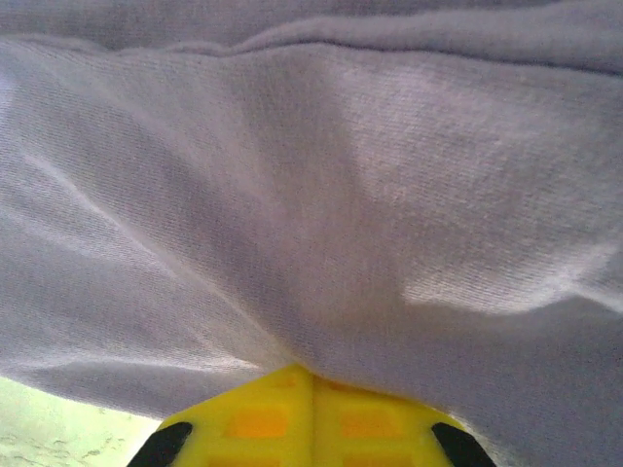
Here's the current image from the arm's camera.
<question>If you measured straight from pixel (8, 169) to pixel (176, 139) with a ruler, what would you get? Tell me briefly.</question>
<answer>~0.048 m</answer>
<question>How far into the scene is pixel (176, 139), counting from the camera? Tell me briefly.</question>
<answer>The depth is 0.082 m.</answer>
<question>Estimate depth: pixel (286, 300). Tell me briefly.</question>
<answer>0.084 m or so.</answer>
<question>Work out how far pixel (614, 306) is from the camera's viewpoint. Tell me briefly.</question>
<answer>Depth: 0.069 m.</answer>
